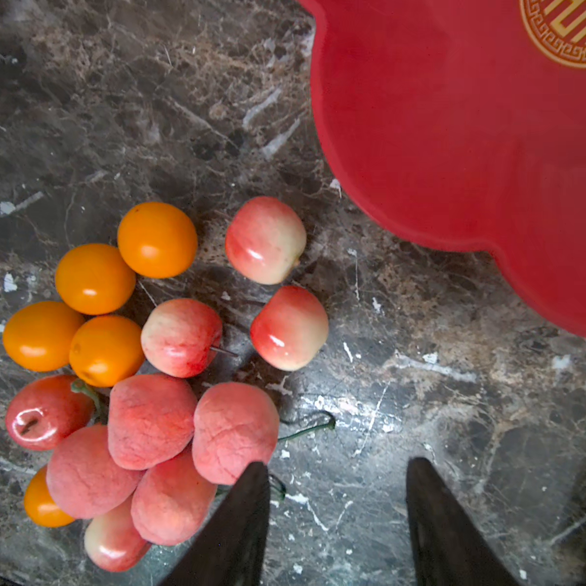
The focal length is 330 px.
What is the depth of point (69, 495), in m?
0.15
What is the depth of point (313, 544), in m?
0.19
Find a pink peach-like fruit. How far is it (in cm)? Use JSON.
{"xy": [266, 235], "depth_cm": 13.3}
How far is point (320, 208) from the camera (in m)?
0.16
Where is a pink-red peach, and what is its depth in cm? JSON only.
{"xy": [152, 406], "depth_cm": 14.9}
